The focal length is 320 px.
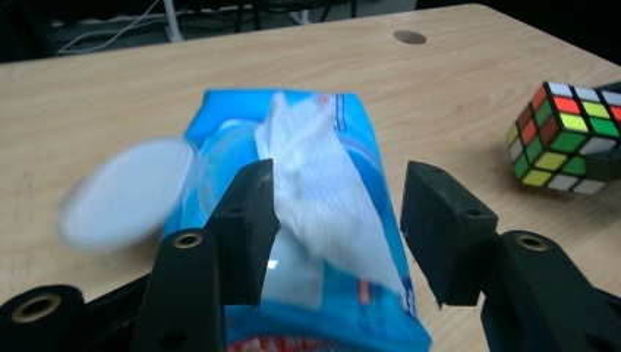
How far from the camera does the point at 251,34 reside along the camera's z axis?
0.440 metres

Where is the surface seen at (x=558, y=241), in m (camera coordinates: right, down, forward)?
(0.186, 0.049, 0.237)

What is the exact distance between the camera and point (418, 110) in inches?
13.49

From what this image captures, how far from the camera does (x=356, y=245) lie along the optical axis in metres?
0.142

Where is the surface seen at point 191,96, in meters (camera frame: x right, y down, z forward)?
(-0.124, -0.083, 0.330)

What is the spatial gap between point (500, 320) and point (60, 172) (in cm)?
29.8

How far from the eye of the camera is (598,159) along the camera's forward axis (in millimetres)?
207

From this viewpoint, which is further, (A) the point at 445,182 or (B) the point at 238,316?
(B) the point at 238,316

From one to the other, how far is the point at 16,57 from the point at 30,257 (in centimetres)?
127.0

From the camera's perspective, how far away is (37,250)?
202mm

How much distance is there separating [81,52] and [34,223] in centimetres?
169.3

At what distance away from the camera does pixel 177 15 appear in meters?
1.894

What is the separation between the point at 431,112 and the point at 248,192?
12.11 inches

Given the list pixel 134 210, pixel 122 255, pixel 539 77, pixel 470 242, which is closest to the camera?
pixel 470 242

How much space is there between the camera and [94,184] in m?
0.173

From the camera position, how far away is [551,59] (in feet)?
1.503

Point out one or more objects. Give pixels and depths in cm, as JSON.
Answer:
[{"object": "round flip lid", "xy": [125, 192], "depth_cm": 16.5}]

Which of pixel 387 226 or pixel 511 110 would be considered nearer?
pixel 387 226
